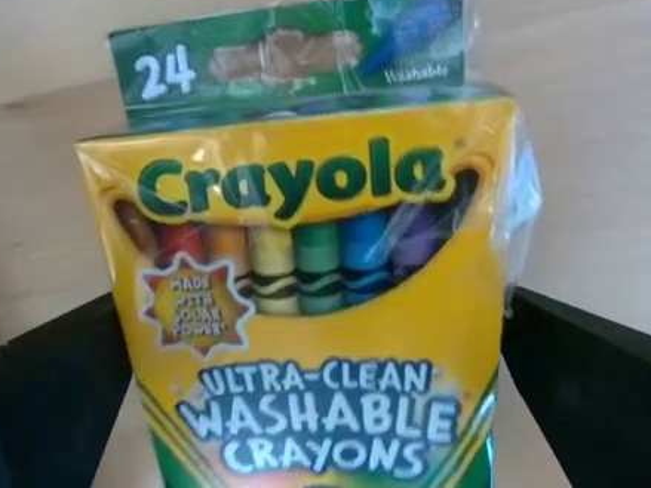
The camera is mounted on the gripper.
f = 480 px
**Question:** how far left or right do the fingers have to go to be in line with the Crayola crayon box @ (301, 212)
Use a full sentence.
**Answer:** For the fingers to line up with the Crayola crayon box, the hand should shift 0.4 cm left.

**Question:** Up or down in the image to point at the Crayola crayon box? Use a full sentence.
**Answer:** In the wrist camera image, pointing straight at the Crayola crayon box requires the gripper to move up.

